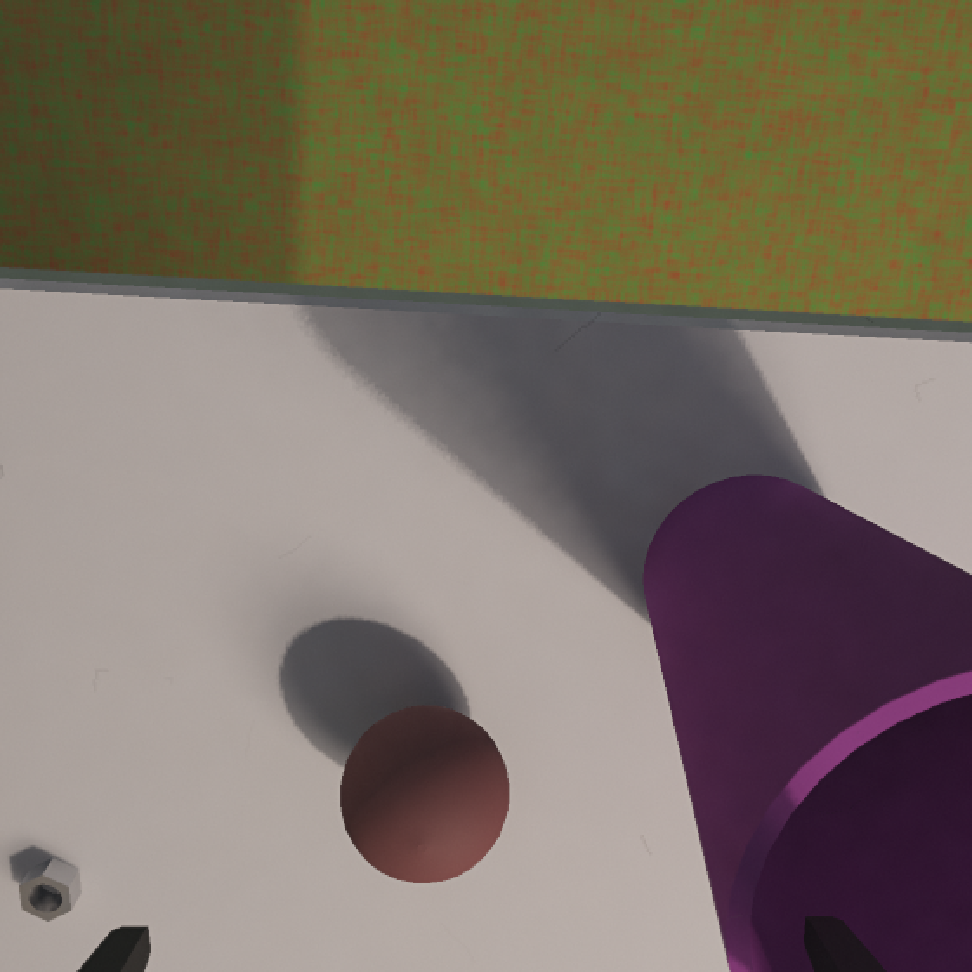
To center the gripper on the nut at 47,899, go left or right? left
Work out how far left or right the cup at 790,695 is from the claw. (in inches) right: 1.6 in
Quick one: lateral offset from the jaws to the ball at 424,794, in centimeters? left: 1.1 cm
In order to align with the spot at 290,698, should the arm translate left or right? left
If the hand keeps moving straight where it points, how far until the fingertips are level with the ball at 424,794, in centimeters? 6.0 cm
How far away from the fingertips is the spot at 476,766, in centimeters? 7.0 cm
